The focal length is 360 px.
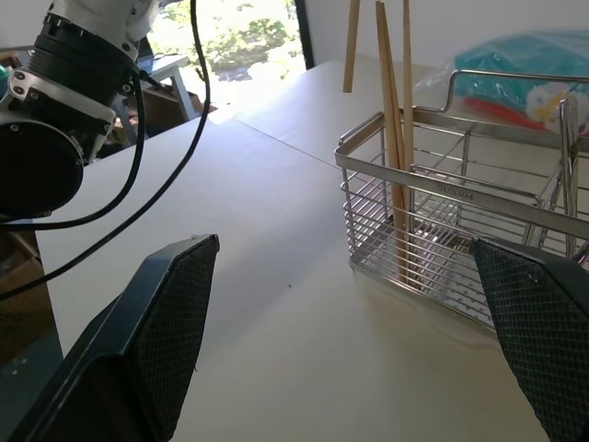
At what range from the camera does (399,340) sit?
0.297 meters

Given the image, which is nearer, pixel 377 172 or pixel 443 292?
pixel 377 172

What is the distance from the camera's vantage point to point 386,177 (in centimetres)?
24.5

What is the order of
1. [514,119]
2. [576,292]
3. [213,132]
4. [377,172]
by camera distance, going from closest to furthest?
[576,292] < [377,172] < [514,119] < [213,132]

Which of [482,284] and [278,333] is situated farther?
[278,333]

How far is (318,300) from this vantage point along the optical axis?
0.346 m

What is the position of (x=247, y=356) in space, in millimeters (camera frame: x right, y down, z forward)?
(-37, 117, 313)

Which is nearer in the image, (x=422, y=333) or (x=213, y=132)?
(x=422, y=333)

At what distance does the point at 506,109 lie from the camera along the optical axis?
48.4 cm

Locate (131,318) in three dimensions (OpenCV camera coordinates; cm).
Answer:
(-2.7, 1.6, 6.1)

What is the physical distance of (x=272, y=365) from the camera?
11.91 inches

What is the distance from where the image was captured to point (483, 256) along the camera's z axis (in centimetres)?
9.5

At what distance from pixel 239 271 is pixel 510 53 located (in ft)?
1.590

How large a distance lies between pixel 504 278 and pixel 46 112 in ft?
0.874

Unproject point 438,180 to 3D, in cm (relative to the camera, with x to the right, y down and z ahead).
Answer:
(9.1, -2.4, 22.0)

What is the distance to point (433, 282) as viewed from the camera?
0.321m

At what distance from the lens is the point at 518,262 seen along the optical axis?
79 mm

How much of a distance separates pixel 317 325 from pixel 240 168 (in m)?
0.324

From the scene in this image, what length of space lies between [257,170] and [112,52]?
328 millimetres

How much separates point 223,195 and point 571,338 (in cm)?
48.2

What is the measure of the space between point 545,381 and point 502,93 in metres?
0.520

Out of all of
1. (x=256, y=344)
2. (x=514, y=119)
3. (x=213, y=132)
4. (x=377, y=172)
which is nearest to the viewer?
(x=377, y=172)

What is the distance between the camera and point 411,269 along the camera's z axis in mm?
323
